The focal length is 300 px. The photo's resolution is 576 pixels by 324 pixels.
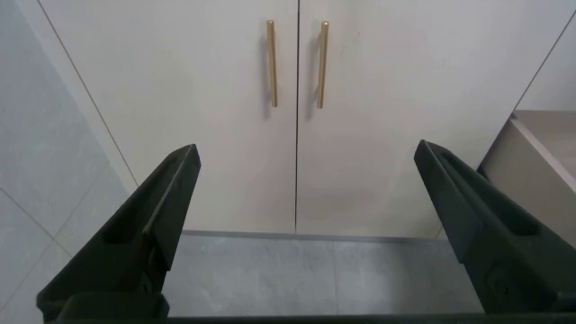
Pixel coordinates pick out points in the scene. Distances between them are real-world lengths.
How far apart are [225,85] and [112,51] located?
7.92 inches

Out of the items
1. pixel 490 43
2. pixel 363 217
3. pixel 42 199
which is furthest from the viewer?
pixel 363 217

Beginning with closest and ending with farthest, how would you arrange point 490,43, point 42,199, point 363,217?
point 490,43
point 42,199
point 363,217

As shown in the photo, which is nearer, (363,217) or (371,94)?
(371,94)

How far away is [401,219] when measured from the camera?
0.796 m

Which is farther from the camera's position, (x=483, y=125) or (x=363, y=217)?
(x=363, y=217)

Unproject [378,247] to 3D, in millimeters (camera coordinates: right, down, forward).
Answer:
(309, 266, 957)

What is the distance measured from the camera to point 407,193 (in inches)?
28.32

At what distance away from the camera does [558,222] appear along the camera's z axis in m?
0.459

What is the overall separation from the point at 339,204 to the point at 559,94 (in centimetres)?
49.6

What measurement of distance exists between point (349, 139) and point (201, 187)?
391 millimetres

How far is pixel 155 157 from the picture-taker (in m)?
0.678

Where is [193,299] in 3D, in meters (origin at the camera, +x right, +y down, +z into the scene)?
(-0.269, 0.392, 0.854)

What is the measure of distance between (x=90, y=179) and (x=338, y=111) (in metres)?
0.557

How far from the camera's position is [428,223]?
800mm

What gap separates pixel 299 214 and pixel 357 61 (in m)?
0.453

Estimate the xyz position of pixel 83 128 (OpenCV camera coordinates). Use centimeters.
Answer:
(-42.7, -8.2, 60.9)

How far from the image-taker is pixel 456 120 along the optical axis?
562mm

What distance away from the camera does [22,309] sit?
0.495m

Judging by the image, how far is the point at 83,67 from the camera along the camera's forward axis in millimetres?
530

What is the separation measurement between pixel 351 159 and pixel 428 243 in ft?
1.729

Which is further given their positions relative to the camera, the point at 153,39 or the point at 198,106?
the point at 198,106

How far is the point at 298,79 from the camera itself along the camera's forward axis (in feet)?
1.725
